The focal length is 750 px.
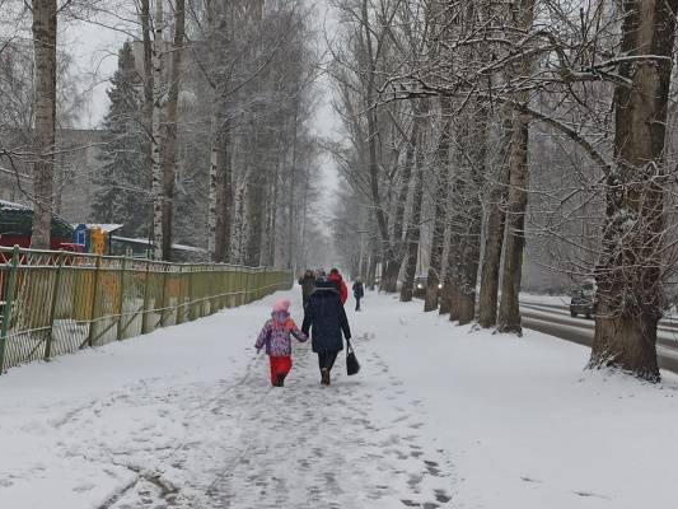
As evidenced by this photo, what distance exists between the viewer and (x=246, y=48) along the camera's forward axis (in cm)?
2653

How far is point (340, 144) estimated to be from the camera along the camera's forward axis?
43432mm

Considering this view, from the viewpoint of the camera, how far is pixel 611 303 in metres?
9.13

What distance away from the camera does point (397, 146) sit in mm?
33382

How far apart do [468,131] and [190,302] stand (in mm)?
9185

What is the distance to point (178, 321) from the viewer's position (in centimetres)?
1922

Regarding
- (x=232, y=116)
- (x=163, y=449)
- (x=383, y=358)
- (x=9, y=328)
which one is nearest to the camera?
(x=163, y=449)

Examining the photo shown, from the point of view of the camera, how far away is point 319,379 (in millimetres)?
11160

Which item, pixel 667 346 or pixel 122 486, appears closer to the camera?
pixel 122 486

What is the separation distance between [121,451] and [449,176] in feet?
47.8

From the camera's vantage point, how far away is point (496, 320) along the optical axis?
17.7 m

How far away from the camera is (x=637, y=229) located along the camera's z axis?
28.1 feet

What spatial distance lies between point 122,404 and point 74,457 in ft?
8.02

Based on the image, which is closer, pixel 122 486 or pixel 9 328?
pixel 122 486

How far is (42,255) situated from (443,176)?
12544 millimetres

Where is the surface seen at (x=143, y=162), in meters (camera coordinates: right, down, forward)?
(-12.36, -5.82, 46.51)

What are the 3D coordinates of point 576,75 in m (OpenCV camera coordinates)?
(2.61, -1.97, 8.41)

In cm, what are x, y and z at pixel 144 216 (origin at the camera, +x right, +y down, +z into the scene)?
(-1367, -264, 5178)

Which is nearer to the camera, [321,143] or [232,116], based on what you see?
[232,116]

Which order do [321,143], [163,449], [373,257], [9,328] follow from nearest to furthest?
[163,449] → [9,328] → [321,143] → [373,257]

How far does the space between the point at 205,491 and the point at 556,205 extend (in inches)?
263

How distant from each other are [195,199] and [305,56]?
1858cm

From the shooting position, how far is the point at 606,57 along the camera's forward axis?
891 cm
